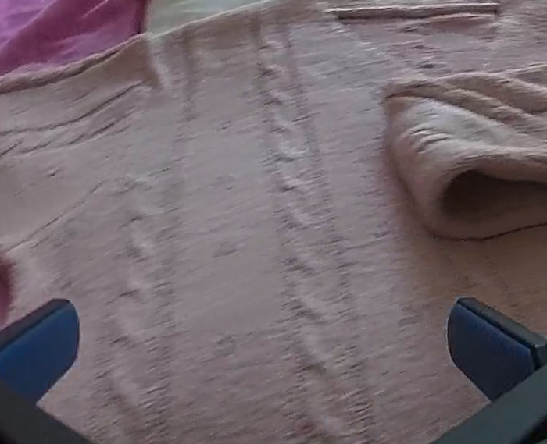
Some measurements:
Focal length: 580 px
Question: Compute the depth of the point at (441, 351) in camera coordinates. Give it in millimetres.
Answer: Approximately 206 millimetres

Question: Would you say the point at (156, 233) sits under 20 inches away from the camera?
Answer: Yes

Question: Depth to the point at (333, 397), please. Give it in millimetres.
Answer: Approximately 197 millimetres

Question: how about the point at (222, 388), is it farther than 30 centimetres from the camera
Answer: No

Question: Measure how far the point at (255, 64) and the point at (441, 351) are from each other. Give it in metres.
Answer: Approximately 0.23 metres

